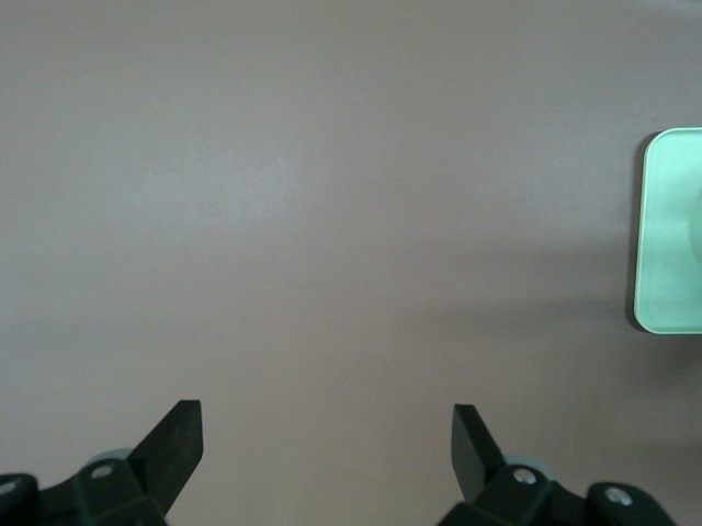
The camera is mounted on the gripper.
Measured from the camera, the spot at [331, 225] is 58 centimeters away.
Between the spot at [582, 33] and the spot at [185, 479], the one lying at greater depth is the spot at [582, 33].
The tray at [669, 242] lies at a distance from the spot at [140, 172] of about 71 centimeters.
